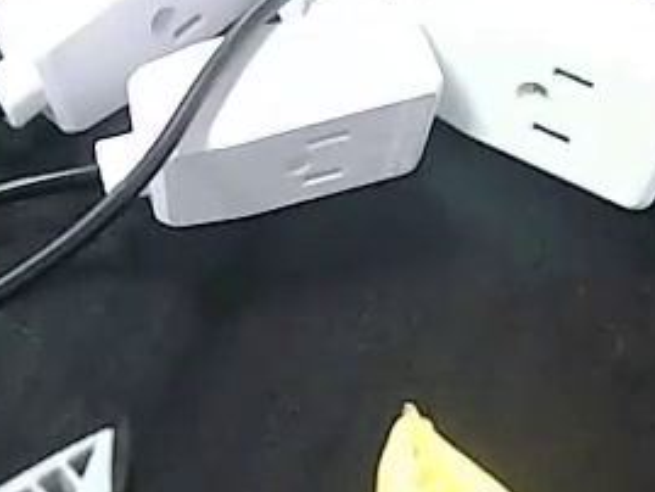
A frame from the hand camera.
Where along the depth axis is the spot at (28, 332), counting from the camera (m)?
Roughly 0.188 meters.

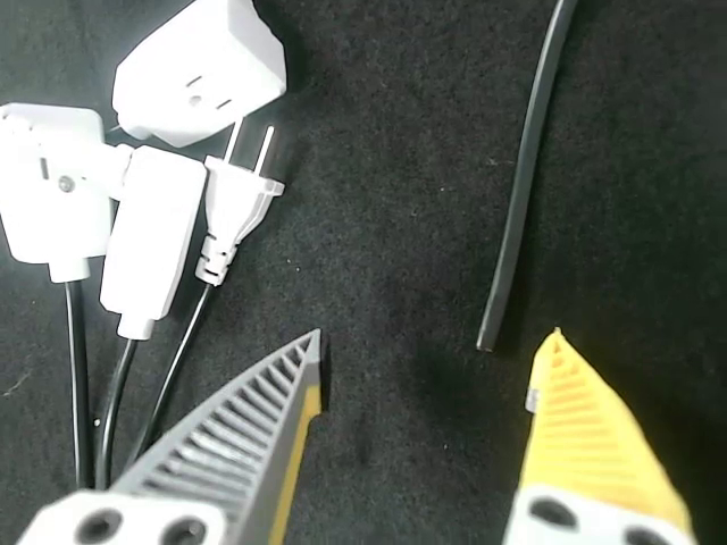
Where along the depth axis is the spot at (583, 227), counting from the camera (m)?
Roughly 0.131 meters.

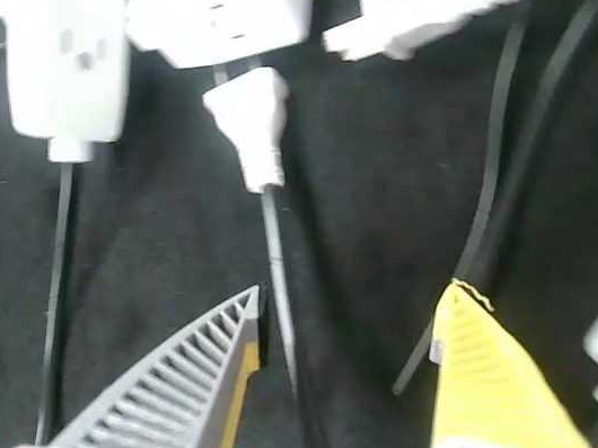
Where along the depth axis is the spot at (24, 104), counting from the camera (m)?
Roughly 0.160 meters.

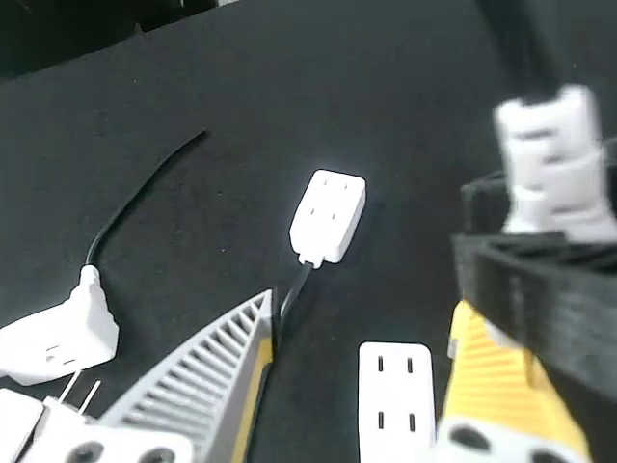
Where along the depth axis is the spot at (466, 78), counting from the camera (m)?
Roughly 0.358 meters.

